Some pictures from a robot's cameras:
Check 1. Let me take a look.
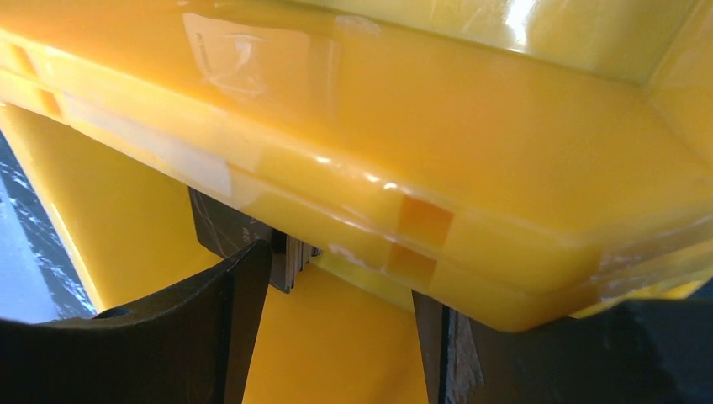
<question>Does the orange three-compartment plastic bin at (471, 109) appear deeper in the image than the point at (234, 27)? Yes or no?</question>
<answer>no</answer>
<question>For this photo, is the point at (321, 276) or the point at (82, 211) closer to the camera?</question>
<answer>the point at (82, 211)</answer>
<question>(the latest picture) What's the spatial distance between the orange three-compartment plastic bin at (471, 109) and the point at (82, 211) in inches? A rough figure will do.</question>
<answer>5 inches</answer>
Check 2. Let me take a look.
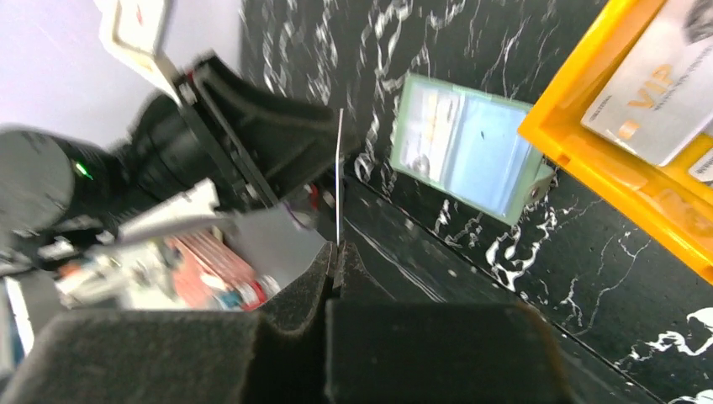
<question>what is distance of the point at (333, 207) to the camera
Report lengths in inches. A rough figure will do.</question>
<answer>21 inches</answer>
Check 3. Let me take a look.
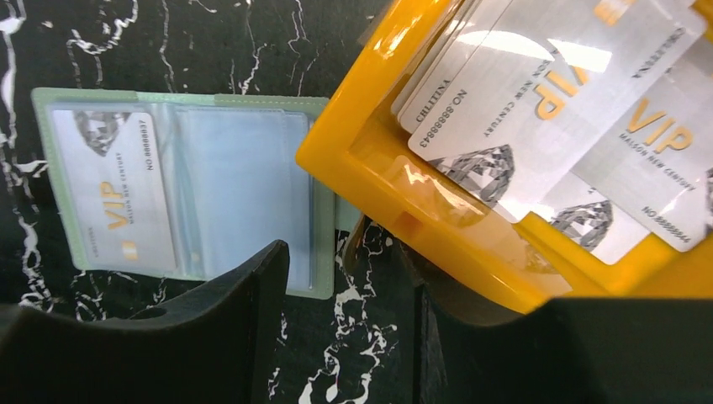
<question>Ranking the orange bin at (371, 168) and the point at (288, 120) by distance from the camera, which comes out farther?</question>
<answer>the point at (288, 120)</answer>
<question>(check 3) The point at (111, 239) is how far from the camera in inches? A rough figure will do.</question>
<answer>8 inches</answer>
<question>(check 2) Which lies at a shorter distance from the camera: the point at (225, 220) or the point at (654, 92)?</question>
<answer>the point at (654, 92)</answer>
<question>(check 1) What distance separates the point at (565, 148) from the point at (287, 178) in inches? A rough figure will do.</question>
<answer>2 inches</answer>
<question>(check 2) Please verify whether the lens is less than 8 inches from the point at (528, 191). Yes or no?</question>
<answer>no</answer>
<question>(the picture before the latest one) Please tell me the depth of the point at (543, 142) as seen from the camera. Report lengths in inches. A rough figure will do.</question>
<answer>9 inches</answer>
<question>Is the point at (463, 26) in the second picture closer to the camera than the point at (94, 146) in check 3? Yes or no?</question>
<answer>no</answer>
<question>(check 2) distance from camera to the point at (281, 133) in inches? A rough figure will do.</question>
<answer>10 inches</answer>
